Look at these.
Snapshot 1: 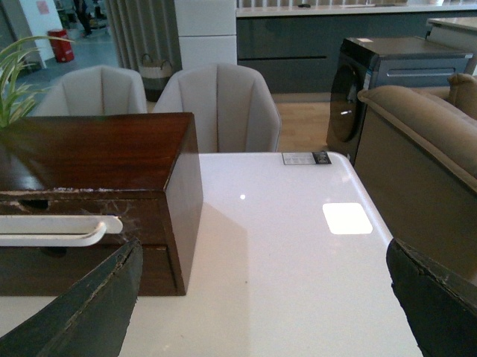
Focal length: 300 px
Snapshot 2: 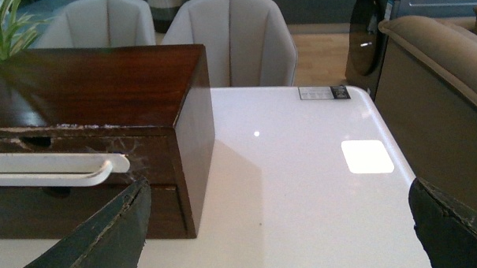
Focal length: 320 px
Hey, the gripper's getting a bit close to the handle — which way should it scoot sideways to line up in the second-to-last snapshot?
left
